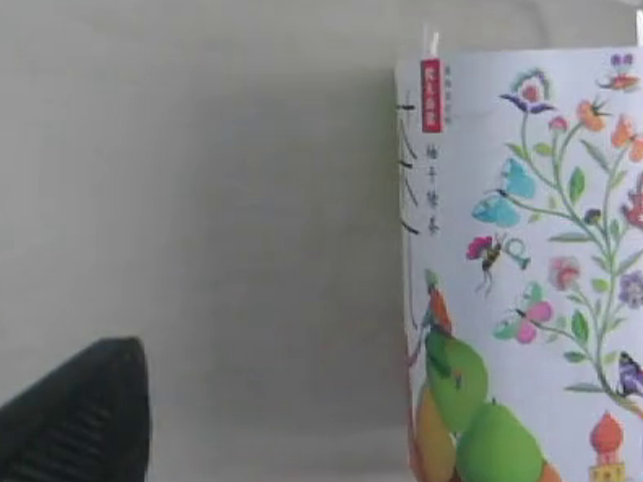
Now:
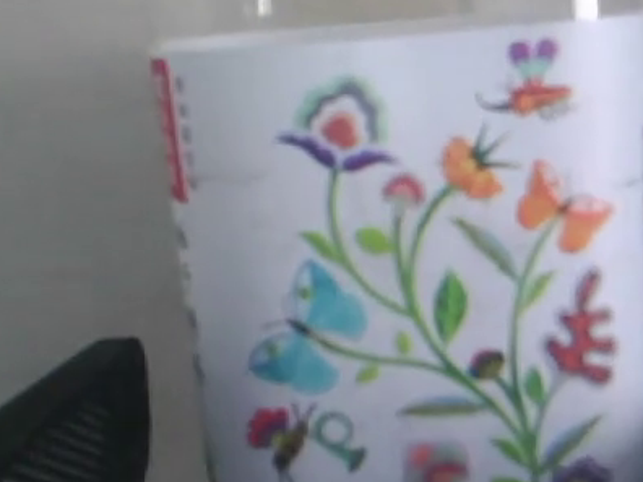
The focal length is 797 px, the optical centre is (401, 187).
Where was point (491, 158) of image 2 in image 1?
[600, 110]
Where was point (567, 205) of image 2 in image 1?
[634, 136]
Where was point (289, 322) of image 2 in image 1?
[497, 190]
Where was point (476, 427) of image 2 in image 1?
[585, 249]
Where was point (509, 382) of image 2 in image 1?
[602, 226]
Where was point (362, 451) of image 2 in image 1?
[528, 260]
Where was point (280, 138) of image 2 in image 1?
[500, 96]
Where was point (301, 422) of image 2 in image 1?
[498, 243]
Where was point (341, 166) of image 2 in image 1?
[530, 110]
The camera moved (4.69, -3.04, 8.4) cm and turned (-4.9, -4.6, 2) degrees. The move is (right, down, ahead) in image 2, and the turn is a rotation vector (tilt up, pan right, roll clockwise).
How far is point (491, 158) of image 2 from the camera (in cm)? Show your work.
Match in image 1: (600, 110)
Lens distortion: small
With the camera's turn undone = (600, 110) rotated by (4.9, 4.6, -2) degrees = (668, 29)
Parallax in x = 668 − 491 = 177 px
Pixels from centre = 668 − 401 = 267 px
Depth = (focal length × move right − pixels from centre × move ahead) / parallax = (797 × 4.69 − 267 × 8.4) / 177 = (3737.93 − 2242.8) / 177 = 1495.13 / 177 = 8.4 cm
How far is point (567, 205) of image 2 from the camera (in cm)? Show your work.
Match in image 1: (634, 136)
Lens distortion: small
With the camera's turn undone = (634, 136) rotated by (4.9, 4.6, -2) degrees = (705, 55)
Parallax in y = 55 − 205 = -150 px
Pixels from centre = 55 − 187 = -132 px
Depth = (focal length × move down − pixels from centre × move ahead) / parallax = (797 × (-3.04) − (-132) × 8.4) / (-150) = (-2422.88 − (-1108.8)) / (-150) = -1314.08 / (-150) = 8.8 cm
